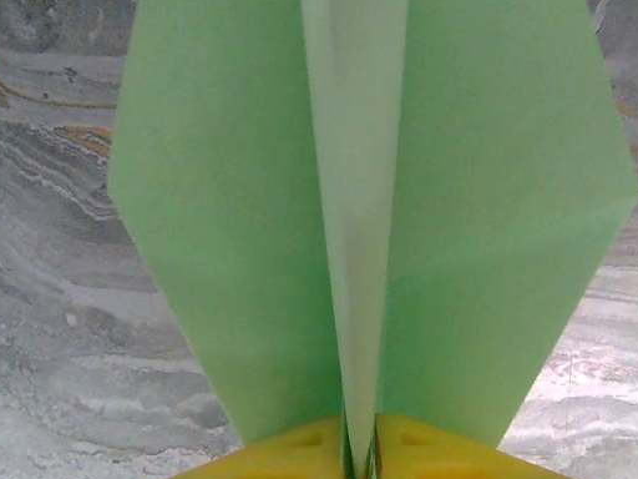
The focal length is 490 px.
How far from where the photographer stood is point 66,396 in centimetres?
11.1

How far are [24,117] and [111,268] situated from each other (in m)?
0.034

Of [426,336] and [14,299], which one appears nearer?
[426,336]

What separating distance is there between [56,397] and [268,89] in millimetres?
84

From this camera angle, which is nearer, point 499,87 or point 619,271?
point 499,87

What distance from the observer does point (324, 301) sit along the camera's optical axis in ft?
0.256

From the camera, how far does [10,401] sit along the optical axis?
11.2 cm

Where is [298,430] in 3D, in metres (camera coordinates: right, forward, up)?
(-0.003, 0.081, -0.032)

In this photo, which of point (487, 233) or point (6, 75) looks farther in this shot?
point (6, 75)

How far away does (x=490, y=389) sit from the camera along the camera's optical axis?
8.6 cm

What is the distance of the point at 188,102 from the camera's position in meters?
0.080

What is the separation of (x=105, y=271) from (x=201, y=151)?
42mm

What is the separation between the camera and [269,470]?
0.069 metres

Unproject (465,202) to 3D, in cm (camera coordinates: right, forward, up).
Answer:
(2.3, 7.4, 0.6)

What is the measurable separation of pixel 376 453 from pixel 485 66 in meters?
0.062

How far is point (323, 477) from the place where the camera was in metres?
0.066

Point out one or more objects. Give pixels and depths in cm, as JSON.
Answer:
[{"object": "paper plane", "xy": [484, 181], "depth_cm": 7.4}]

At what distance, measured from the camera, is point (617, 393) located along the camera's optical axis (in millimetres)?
106
